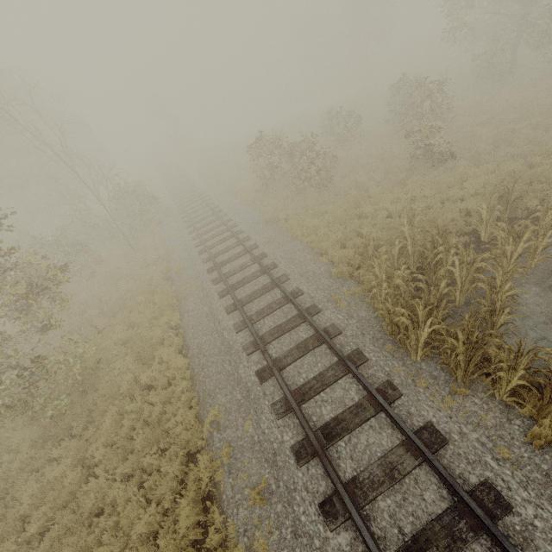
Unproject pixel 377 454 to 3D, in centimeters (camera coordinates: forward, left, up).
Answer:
(501, -184, -325)

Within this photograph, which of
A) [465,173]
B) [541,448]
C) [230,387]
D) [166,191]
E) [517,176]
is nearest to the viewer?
[541,448]

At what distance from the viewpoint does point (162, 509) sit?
5.89m

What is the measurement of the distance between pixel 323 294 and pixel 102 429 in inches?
290

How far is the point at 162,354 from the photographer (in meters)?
9.07

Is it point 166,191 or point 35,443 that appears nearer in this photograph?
point 35,443

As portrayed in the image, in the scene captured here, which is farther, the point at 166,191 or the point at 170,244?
the point at 166,191

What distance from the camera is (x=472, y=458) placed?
14.9 feet

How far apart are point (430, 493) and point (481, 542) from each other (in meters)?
0.72

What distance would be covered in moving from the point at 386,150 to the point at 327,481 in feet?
57.7

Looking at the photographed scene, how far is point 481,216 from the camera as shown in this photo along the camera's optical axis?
930cm

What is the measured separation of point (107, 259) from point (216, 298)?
11107mm

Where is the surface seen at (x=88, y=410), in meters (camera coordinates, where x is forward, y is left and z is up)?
(8.77, 5.96, -4.26)

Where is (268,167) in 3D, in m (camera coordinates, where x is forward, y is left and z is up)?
(17.36, 0.46, 6.81)

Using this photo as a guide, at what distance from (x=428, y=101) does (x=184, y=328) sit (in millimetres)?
17974

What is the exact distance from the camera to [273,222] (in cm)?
1447

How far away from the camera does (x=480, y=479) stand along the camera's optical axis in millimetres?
4328

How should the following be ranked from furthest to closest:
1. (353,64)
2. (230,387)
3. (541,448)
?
(353,64) > (230,387) > (541,448)

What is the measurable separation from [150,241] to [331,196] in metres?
11.5

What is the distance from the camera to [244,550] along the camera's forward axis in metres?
4.74

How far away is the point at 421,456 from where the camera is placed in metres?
4.73

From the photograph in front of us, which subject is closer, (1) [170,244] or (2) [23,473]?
(2) [23,473]
